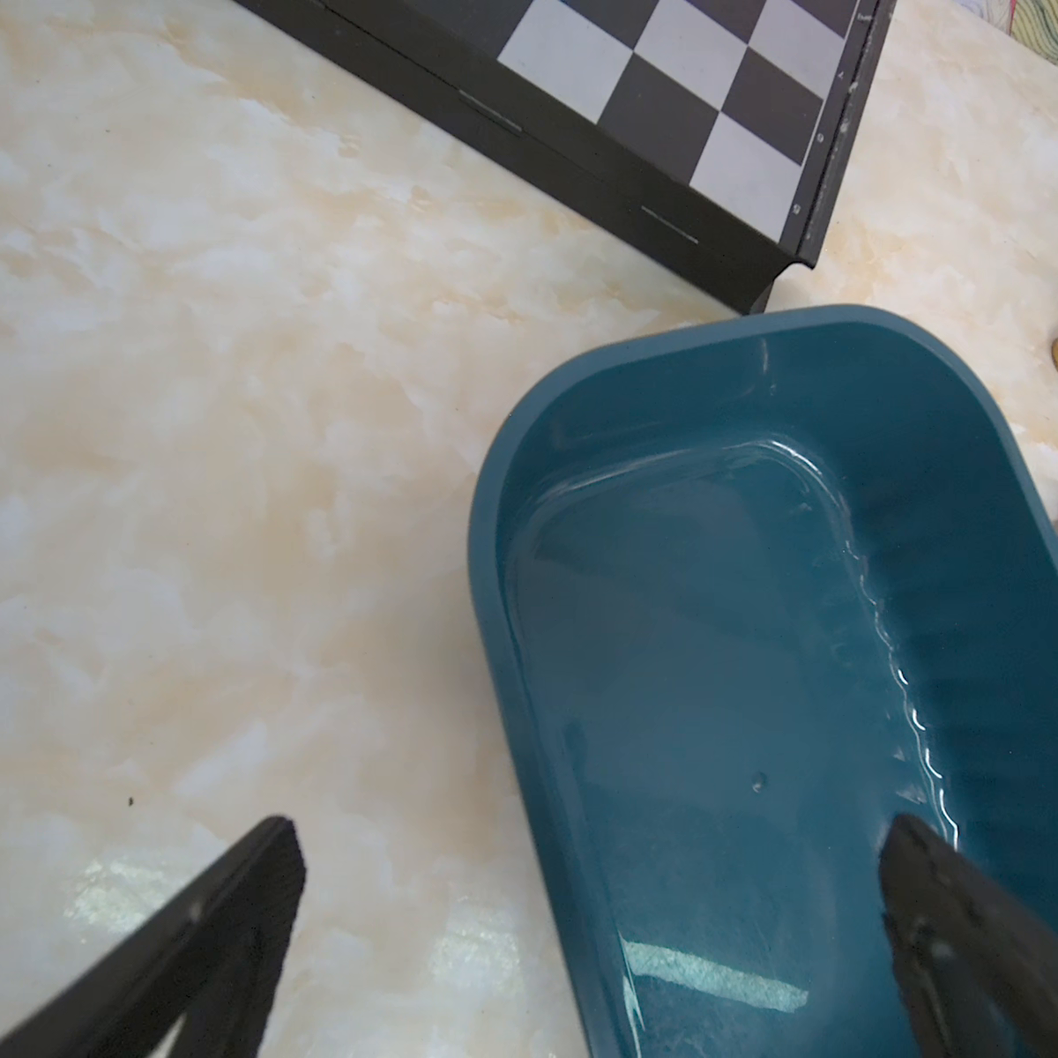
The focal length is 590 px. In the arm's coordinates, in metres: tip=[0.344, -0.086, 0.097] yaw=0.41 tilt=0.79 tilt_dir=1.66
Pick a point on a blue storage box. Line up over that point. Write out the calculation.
Blue storage box: pixel (792, 641)
Where the gripper would land: (556, 820)
Offset right in the picture ~ 0.099 m
Offset up in the picture ~ 0.040 m
Picture right, in the arm's axes = (cos(yaw), sin(yaw)) = (cos(0.41), sin(0.41)) = (0.917, 0.399)
Picture up, in the arm's axes = (-sin(yaw), cos(yaw)) = (-0.399, 0.917)
Move = offset right * picture right + offset up * picture up = 0.099 * (0.917, 0.399) + 0.040 * (-0.399, 0.917) = (0.075, 0.076) m
Goal = tip + move = (0.344, -0.086) + (0.075, 0.076) = (0.419, -0.010) m
Length of the move = sqrt(0.075**2 + 0.076**2) = 0.107 m
Lined up to begin with (within 0.02 m)? 0.107 >= 0.02, so no
